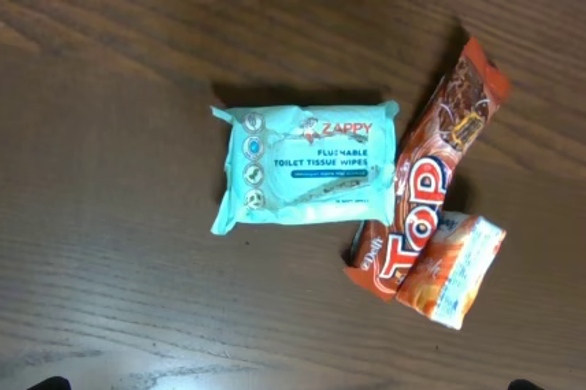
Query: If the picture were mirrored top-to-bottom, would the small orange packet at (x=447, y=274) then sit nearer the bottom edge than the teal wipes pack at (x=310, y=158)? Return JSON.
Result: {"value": "no"}
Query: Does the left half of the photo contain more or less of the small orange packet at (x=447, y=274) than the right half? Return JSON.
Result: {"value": "less"}
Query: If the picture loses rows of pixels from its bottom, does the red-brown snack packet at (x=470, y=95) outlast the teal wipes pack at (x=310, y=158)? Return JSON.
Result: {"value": "yes"}
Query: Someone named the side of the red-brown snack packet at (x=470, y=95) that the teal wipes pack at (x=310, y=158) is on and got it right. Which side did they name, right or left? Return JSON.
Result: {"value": "left"}
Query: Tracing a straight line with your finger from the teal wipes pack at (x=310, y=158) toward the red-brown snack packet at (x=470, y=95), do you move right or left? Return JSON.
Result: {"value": "right"}
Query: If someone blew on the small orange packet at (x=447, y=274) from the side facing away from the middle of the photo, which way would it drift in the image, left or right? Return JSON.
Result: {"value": "left"}
